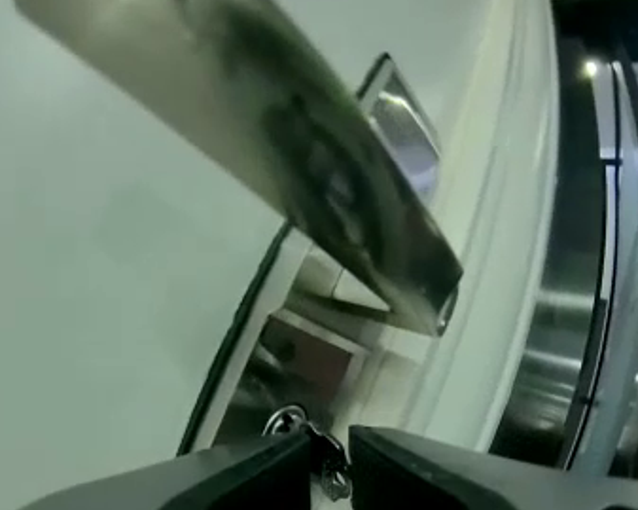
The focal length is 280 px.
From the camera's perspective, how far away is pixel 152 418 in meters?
0.080

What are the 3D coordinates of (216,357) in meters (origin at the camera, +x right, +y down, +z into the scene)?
(-0.037, 0.036, 0.096)

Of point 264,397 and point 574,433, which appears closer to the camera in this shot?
point 264,397

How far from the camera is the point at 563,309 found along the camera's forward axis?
1.041ft

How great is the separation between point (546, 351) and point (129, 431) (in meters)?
0.440

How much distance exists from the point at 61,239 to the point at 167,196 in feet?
0.111

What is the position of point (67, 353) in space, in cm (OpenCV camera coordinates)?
(-7.5, 2.7, 6.5)

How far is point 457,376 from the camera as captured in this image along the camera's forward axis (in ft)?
0.490

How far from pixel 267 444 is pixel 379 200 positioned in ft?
0.269

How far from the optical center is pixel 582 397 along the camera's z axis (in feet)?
0.834

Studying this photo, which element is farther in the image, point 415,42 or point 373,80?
point 415,42

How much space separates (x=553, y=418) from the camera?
262 mm

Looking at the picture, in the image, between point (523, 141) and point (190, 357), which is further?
point (523, 141)

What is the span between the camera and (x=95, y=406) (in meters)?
0.069

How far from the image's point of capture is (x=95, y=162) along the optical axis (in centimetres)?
7.0

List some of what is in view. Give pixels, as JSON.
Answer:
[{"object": "small key", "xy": [330, 473]}, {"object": "long handle", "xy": [260, 114]}]

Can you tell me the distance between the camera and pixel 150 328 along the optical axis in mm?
82

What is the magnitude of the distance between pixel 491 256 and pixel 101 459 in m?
0.223
